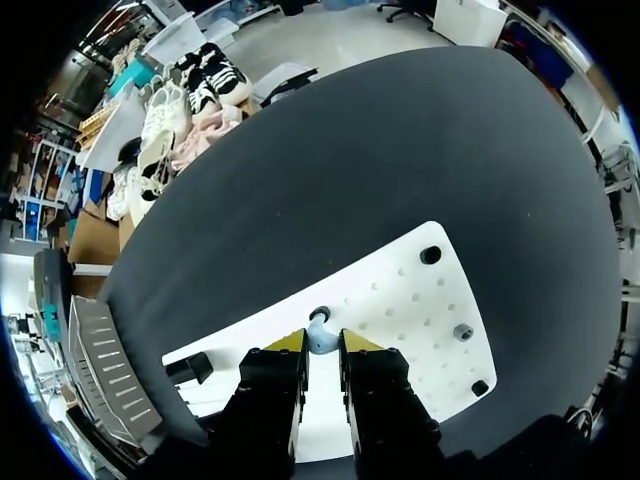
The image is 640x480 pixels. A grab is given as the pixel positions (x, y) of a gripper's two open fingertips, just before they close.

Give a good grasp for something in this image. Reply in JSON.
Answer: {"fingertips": [[197, 334], [223, 388]]}

